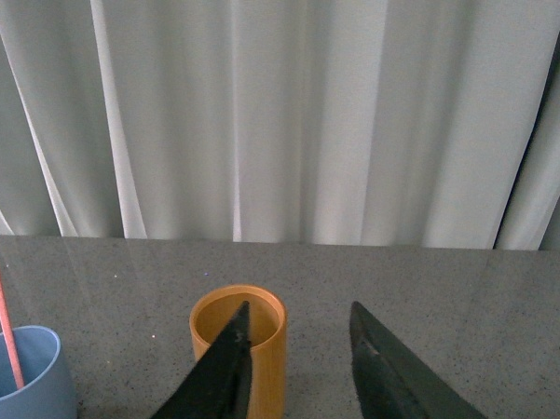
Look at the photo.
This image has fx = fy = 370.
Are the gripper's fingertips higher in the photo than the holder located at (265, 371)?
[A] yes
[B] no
[A] yes
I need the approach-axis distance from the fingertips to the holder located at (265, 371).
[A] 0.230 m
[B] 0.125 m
[B] 0.125 m
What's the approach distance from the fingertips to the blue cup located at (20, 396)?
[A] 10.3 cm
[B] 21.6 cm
[A] 10.3 cm
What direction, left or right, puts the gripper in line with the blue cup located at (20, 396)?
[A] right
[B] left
[B] left
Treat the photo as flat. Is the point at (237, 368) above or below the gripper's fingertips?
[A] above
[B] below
[B] below
